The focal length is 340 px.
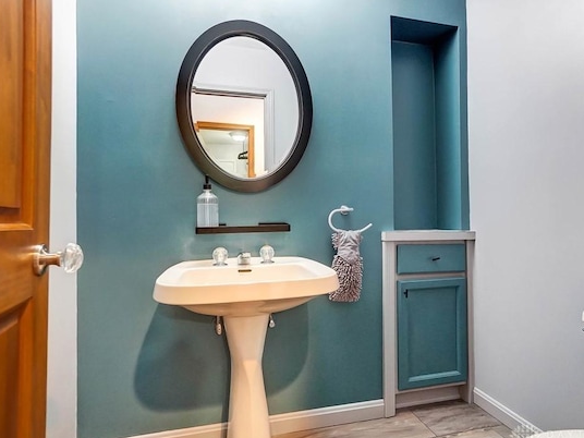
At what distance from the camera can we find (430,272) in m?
1.80

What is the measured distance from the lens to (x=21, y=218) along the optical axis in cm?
62

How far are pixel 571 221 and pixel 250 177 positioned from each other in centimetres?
130

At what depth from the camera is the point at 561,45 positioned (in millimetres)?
1393

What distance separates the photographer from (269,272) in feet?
4.71

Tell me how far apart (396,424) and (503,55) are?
1848 mm

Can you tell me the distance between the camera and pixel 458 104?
193cm

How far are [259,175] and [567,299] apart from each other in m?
1.34

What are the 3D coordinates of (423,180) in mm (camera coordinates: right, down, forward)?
(804, -238, 2132)

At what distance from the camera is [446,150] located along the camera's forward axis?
80.4 inches

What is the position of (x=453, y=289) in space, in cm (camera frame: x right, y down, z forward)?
(86, 37, 185)

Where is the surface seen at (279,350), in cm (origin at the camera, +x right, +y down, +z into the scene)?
(-6, 62, 160)

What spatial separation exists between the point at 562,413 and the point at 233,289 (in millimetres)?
1393

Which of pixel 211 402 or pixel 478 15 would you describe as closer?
pixel 211 402

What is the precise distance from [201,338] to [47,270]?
89 centimetres

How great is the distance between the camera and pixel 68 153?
129cm

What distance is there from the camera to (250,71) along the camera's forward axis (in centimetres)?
158

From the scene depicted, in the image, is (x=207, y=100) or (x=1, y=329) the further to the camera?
(x=207, y=100)

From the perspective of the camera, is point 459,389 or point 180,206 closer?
point 180,206

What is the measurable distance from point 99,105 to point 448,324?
6.49 feet

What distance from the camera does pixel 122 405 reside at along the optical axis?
142 centimetres

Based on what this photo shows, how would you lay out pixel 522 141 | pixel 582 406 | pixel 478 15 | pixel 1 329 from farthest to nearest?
pixel 478 15 → pixel 522 141 → pixel 582 406 → pixel 1 329

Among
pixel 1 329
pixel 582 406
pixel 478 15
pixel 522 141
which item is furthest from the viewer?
pixel 478 15
